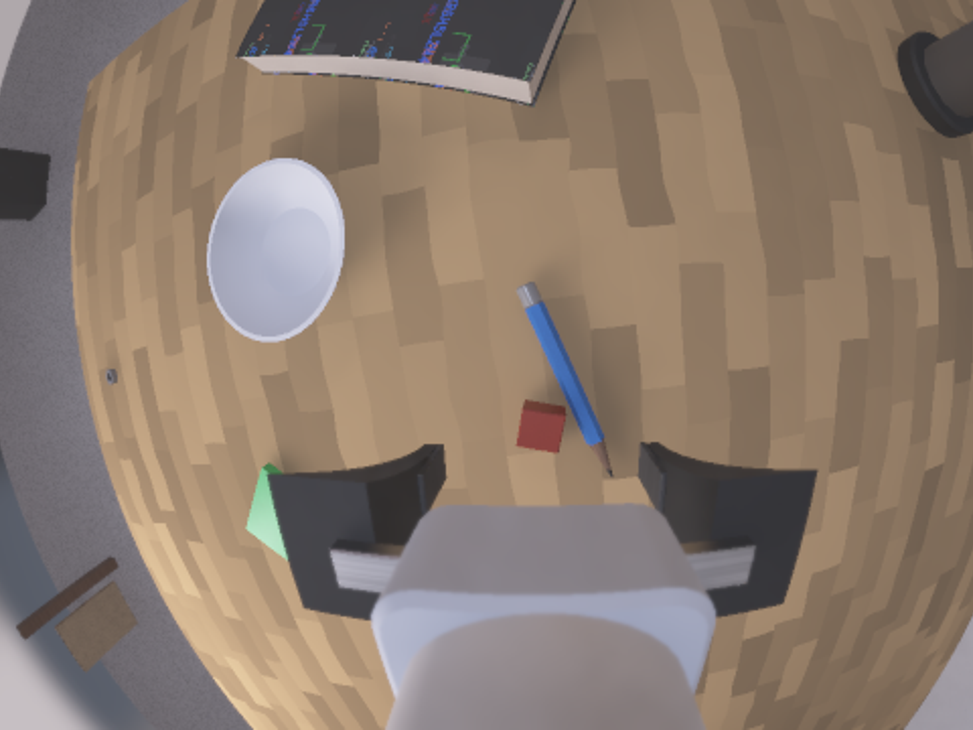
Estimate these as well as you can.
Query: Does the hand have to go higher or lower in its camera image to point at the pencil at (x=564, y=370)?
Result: up
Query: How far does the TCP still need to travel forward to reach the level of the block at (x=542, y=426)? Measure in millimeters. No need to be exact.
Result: approximately 57 mm
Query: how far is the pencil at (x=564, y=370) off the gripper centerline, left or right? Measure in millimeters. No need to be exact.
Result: 12 mm to the right
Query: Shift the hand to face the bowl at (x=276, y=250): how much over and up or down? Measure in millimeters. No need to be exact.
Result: 165 mm to the left, 99 mm up
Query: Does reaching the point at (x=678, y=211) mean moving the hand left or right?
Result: right
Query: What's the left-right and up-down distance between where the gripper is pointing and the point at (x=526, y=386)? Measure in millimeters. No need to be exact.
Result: 9 mm to the left, 15 mm up
